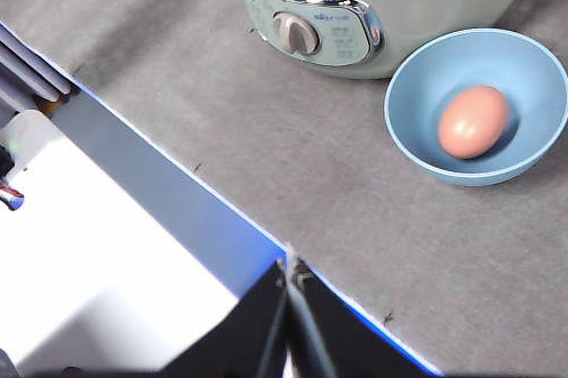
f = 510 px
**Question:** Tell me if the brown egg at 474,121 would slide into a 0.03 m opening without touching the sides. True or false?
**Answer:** false

